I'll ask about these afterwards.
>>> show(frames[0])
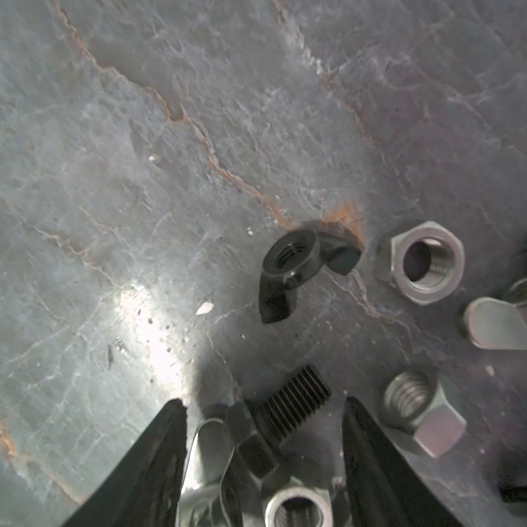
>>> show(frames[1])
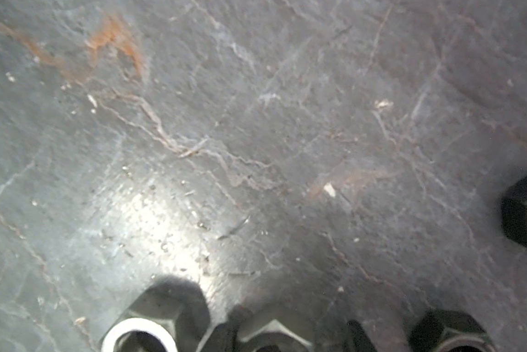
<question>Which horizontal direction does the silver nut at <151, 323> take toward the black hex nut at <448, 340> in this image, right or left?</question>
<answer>Right.</answer>
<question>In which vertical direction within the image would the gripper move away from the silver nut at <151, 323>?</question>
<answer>Down.</answer>
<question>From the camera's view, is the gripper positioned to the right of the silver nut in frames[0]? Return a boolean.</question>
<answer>False</answer>
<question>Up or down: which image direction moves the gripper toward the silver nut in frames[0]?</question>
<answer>Up.</answer>
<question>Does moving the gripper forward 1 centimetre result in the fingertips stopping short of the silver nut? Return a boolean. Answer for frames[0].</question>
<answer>True</answer>
